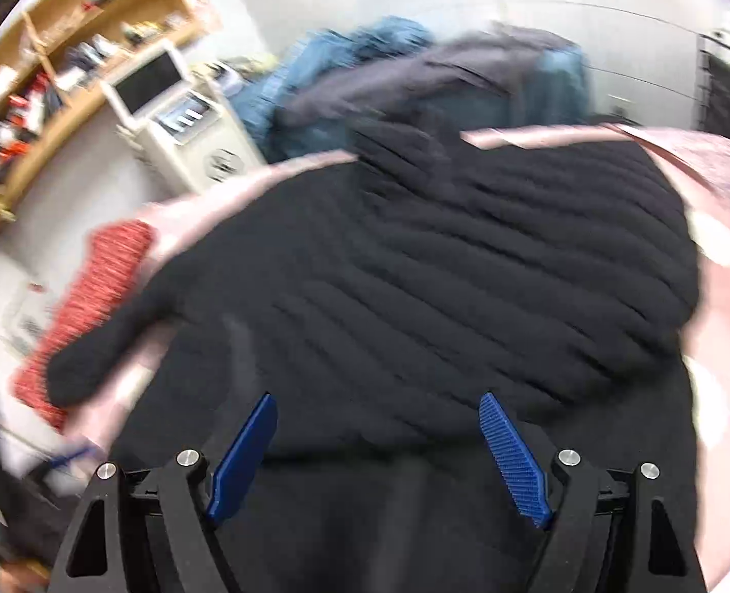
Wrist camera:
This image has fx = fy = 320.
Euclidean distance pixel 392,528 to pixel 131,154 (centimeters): 183.1
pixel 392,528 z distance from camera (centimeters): 13.9
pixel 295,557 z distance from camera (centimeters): 13.7
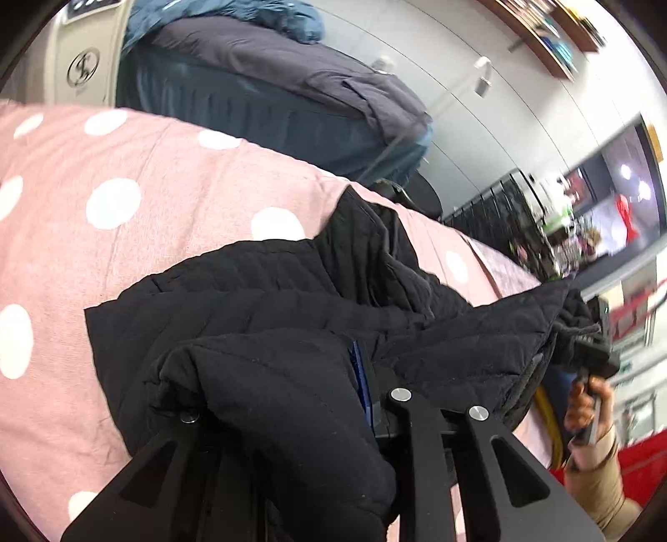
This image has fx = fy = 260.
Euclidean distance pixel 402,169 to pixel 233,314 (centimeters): 83.9
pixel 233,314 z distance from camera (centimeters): 18.5
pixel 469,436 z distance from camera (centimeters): 6.0
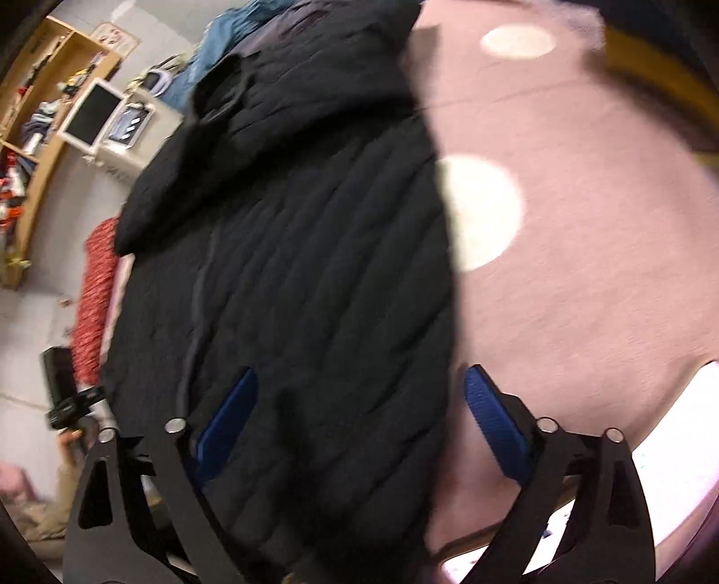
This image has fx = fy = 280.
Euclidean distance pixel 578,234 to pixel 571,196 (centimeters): 2.2
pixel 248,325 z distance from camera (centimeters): 17.5
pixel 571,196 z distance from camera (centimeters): 10.2
